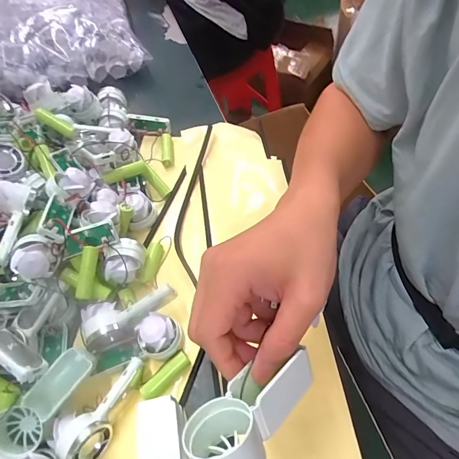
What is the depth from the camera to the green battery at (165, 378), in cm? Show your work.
Edges: (143, 399), (187, 355)
Physical span across the line of sight ~ 5.6 cm
Span in the image = sqrt((187 - 143)**2 + (399 - 355)**2) = 62 px
Focal length ~ 360 px
Depth = focal length * physical span / span in the image = 360 * 5.6 / 62 = 32.5 cm
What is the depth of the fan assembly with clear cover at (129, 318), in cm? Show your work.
Edges: (82, 337), (176, 296)
Physical span across the line of sight ~ 9.8 cm
Span in the image = sqrt((176 - 82)**2 + (337 - 296)**2) = 103 px
Depth = focal length * physical span / span in the image = 360 * 9.8 / 103 = 34.3 cm
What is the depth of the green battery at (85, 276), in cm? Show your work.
Edges: (92, 246), (82, 300)
Physical span across the line of sight ~ 5.2 cm
Span in the image = sqrt((92 - 82)**2 + (300 - 246)**2) = 55 px
Depth = focal length * physical span / span in the image = 360 * 5.2 / 55 = 34.0 cm
